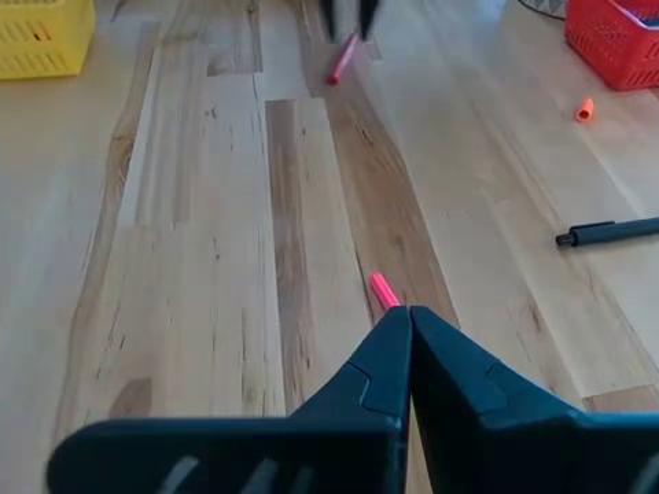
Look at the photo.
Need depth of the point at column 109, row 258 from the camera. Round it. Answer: 25 cm
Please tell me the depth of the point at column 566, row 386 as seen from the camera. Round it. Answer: 19 cm
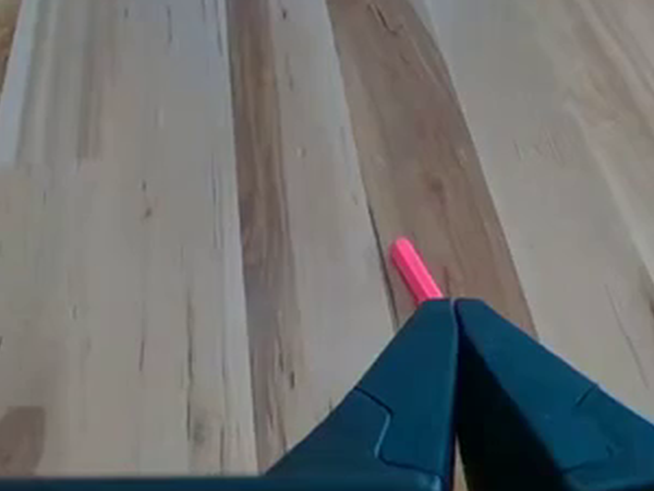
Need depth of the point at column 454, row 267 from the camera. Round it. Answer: 23 cm
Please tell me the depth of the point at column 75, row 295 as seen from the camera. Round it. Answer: 23 cm
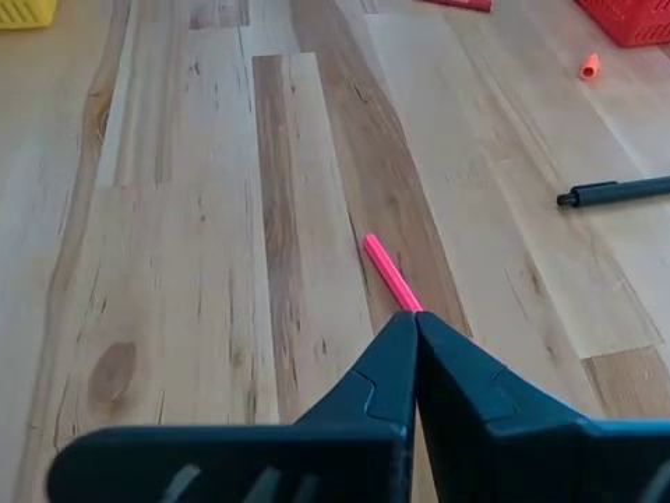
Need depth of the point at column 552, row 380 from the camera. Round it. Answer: 19 cm
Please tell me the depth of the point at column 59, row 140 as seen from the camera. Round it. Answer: 27 cm
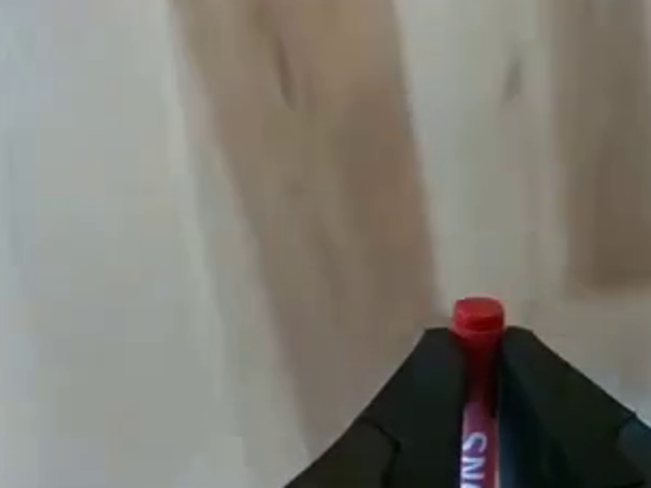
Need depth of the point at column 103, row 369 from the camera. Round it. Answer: 15 cm
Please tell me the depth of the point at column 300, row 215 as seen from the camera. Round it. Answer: 13 cm
